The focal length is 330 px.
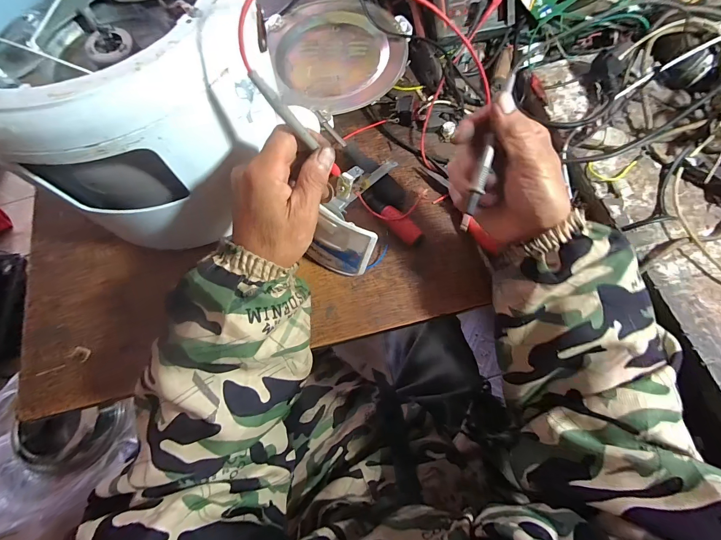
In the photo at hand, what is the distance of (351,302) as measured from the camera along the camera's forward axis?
1.214 feet

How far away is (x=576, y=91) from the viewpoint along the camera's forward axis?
1.430 ft

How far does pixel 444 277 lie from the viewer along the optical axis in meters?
0.378

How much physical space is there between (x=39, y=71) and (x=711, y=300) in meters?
0.679

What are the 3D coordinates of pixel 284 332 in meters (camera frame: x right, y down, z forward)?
(-0.067, 0.056, 0.293)

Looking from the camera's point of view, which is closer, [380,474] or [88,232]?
[88,232]

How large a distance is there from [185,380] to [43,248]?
0.270 meters

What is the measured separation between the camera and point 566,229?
27.1 cm

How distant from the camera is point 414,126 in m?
0.446

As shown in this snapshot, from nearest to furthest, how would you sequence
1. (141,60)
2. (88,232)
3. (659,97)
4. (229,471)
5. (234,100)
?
(141,60)
(234,100)
(229,471)
(88,232)
(659,97)

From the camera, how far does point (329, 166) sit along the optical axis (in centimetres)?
27.6

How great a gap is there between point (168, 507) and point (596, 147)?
0.556m

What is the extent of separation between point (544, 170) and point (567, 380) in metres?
0.204

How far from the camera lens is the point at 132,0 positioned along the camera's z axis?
31.0 centimetres

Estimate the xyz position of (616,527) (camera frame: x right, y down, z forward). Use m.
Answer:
(0.203, 0.204, 0.265)

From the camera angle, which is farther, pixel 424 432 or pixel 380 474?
pixel 424 432

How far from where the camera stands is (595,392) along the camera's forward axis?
302 mm

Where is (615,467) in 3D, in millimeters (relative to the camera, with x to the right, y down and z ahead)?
(216, 168, 283)

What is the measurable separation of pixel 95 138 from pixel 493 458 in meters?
0.624

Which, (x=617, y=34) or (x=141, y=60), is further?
(x=617, y=34)

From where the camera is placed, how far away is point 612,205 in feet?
1.238

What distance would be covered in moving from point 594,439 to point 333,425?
39.5 cm

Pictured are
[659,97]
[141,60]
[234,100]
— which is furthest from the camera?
[659,97]
